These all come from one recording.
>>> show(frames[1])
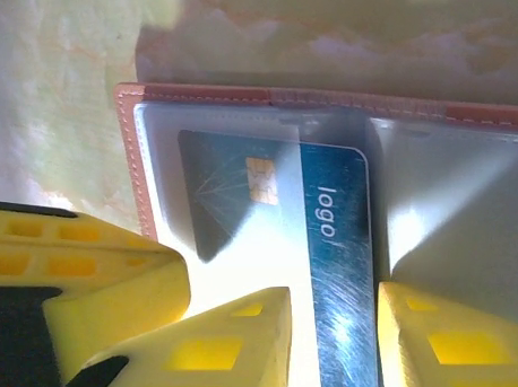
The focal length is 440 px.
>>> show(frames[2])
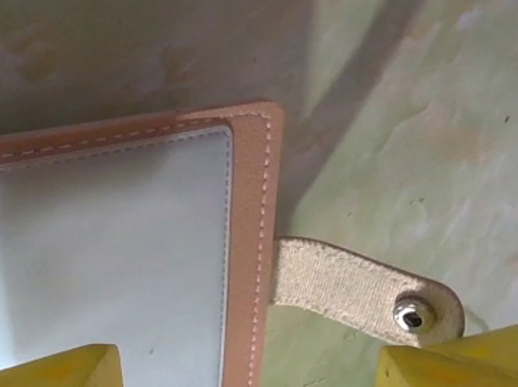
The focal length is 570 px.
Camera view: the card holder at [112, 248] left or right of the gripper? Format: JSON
{"answer": "left"}
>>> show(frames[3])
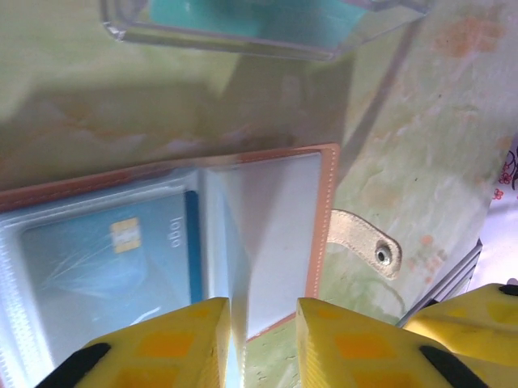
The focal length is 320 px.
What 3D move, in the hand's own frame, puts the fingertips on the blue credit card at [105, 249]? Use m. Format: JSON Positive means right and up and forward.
{"right_m": -0.05, "up_m": 0.01, "forward_m": 0.01}
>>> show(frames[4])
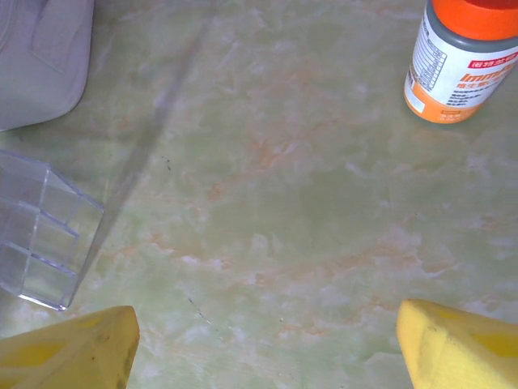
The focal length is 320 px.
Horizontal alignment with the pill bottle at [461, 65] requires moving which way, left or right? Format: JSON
{"answer": "right"}
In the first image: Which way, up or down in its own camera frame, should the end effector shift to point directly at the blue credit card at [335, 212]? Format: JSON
{"answer": "up"}
